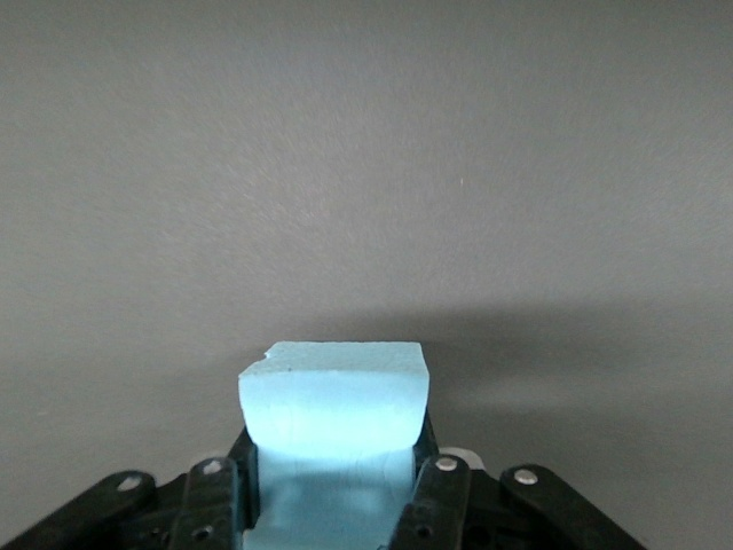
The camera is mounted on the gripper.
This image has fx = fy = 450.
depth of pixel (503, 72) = 195mm
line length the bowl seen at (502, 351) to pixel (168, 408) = No bowl in this image
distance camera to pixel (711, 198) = 192mm
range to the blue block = 133mm
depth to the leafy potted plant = Not visible
